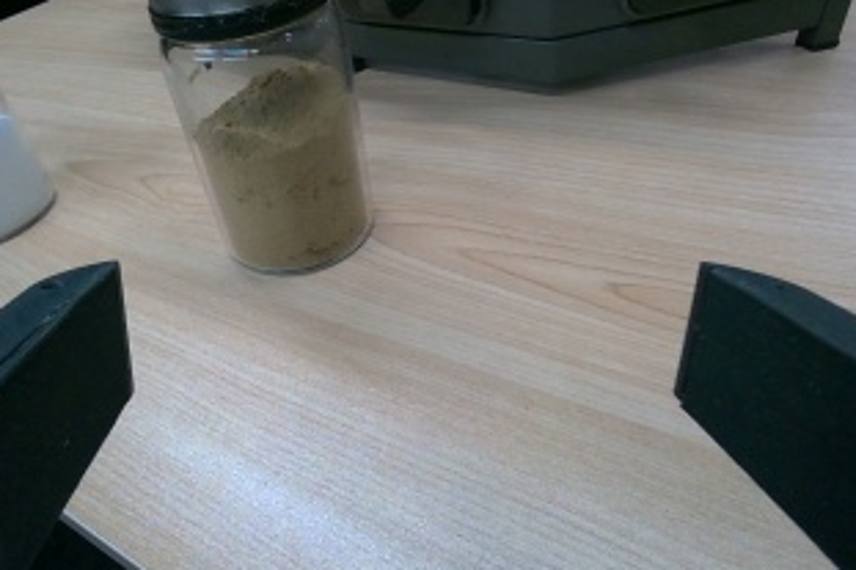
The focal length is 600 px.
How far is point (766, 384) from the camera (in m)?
0.074
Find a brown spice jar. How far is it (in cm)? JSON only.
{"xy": [268, 122], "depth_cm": 16.7}
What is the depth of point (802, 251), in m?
0.171
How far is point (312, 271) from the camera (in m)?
0.199
